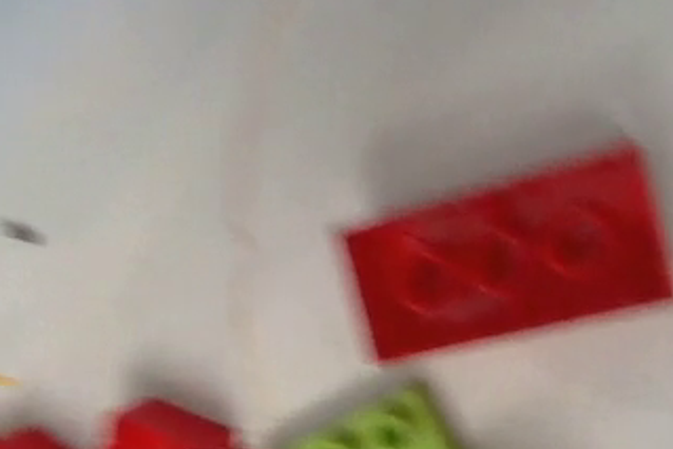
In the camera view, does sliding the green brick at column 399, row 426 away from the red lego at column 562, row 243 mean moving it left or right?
Left
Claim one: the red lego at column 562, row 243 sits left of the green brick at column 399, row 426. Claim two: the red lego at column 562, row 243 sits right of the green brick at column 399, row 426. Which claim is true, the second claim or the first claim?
The second claim
